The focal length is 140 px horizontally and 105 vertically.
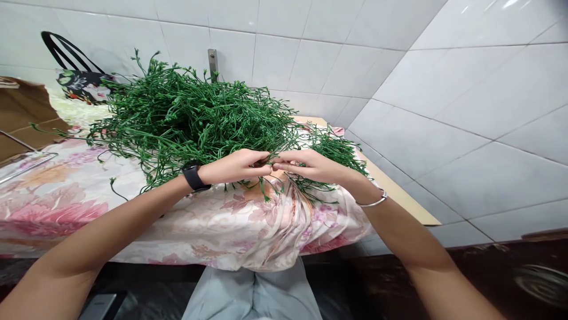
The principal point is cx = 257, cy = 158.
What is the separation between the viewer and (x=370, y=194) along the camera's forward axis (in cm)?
19.6

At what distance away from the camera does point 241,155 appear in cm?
20.1

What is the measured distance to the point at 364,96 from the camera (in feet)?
2.058

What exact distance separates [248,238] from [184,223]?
0.114 m

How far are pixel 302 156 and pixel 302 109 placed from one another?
1.901ft

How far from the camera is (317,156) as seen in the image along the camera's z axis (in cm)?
20.3

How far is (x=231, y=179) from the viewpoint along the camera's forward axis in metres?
0.189

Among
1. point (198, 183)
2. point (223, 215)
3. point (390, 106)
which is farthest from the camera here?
point (390, 106)

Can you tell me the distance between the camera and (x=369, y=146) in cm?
62.6

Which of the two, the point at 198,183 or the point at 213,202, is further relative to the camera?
the point at 213,202

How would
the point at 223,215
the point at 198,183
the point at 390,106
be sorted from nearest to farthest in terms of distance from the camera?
the point at 198,183 → the point at 223,215 → the point at 390,106

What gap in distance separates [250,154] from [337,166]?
0.410 feet

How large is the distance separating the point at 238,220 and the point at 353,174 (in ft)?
0.635

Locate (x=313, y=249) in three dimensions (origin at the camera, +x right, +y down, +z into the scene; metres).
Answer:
(0.128, 0.280, 0.323)

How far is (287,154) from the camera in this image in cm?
21.7

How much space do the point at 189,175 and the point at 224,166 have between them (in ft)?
0.148

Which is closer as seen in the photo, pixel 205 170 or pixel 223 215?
pixel 205 170

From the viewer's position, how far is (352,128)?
0.735 meters

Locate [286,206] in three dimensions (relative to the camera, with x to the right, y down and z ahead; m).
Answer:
(0.048, 0.111, 0.239)

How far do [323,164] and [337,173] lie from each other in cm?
2.6

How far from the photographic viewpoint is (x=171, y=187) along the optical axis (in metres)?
0.175

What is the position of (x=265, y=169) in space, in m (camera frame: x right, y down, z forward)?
(0.012, 0.023, 0.212)
